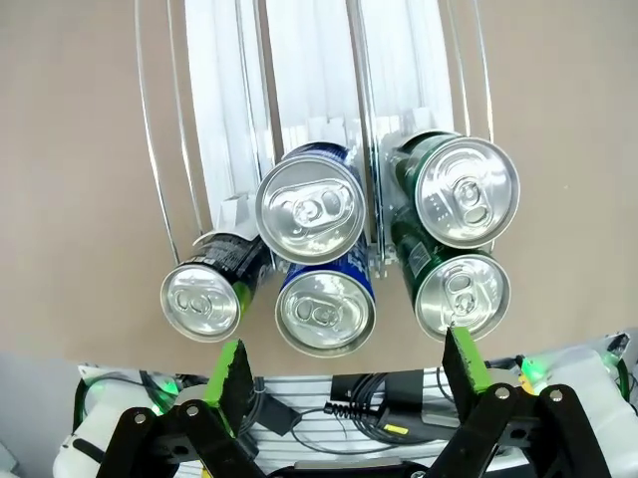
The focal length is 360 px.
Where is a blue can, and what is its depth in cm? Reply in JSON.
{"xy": [324, 309], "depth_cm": 18.0}
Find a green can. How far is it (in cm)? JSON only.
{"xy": [460, 181], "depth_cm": 15.2}
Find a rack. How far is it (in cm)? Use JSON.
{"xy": [346, 72], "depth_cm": 26.4}
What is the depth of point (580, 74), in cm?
24.3
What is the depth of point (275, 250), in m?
0.170
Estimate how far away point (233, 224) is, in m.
0.261
